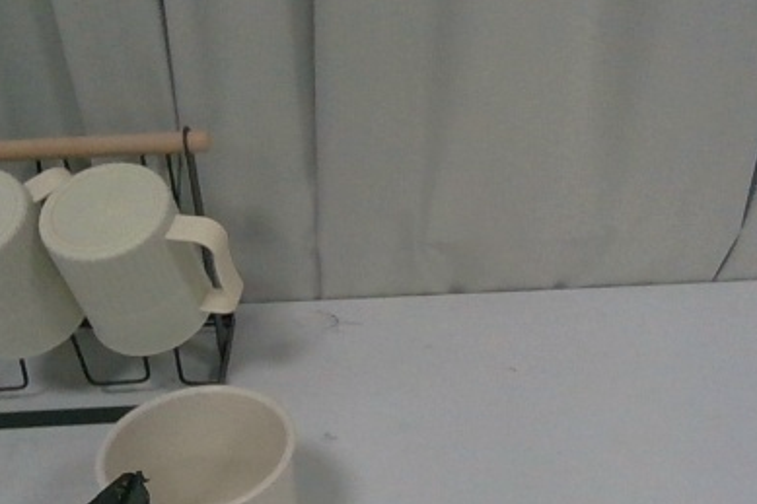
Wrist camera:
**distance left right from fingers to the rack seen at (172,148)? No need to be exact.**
136 millimetres to the left

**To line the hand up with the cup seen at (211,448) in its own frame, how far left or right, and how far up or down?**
97 millimetres to the left; 214 millimetres down

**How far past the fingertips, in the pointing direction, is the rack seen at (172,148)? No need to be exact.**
401 millimetres

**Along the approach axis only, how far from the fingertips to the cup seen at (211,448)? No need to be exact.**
254 millimetres

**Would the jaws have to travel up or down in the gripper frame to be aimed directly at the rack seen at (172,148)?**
down

